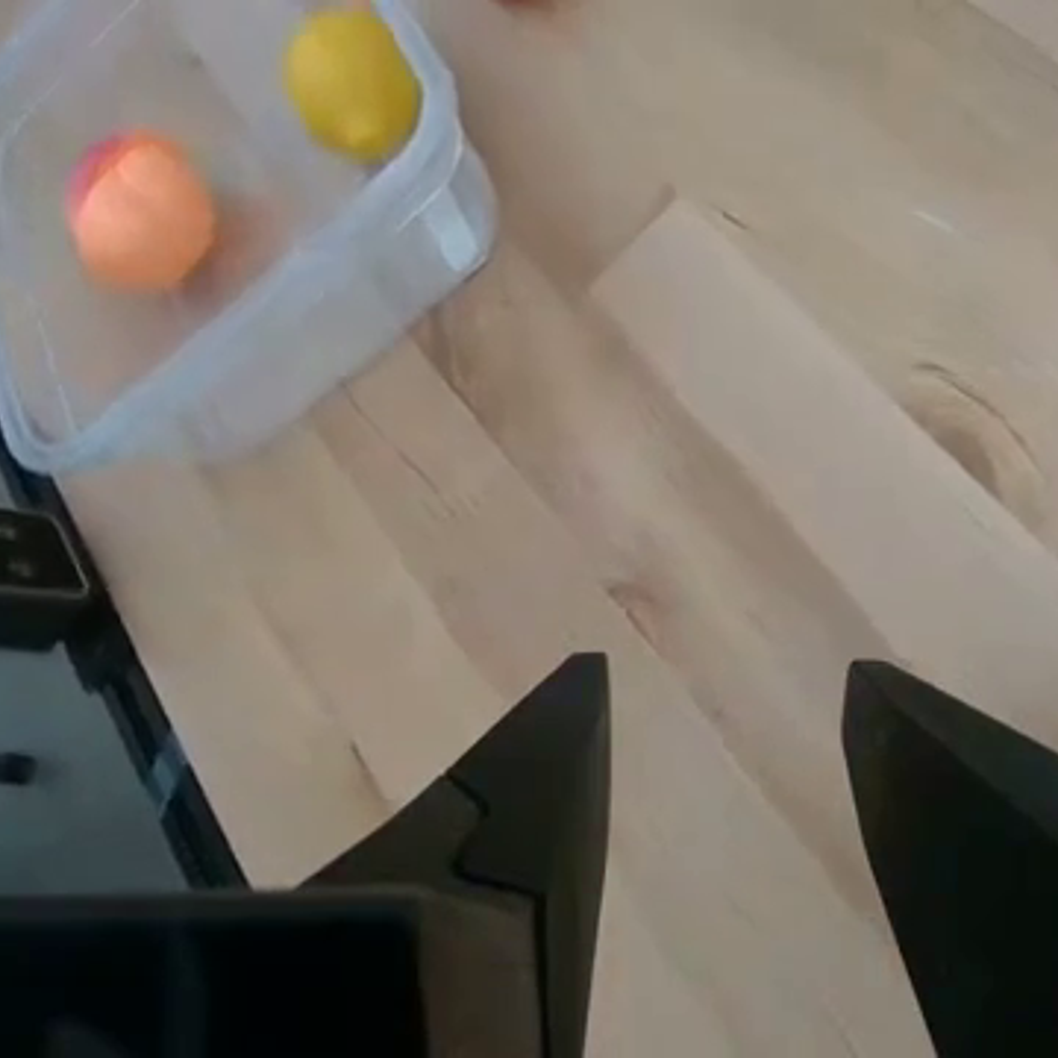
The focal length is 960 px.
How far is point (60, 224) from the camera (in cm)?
37.3
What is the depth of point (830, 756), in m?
0.241
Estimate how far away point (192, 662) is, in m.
0.326
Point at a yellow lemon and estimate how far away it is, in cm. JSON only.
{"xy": [351, 83], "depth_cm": 29.9}
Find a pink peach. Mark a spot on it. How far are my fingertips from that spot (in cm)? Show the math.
Where the fingertips would meet: pixel (713, 702), depth: about 10.9 cm
Pink peach: pixel (139, 216), depth: about 32.2 cm
Forward = object depth - fingertip depth = 32.2 - 10.9 = 21.3 cm
Right of the fingertips: about -17.4 cm
Down from the fingertips: about -12.8 cm
Total distance = sqrt(forward^2 + right^2 + down^2) = sqrt(21.3^2 + (-17.4)^2 + (-12.8)^2) = 30.3 cm
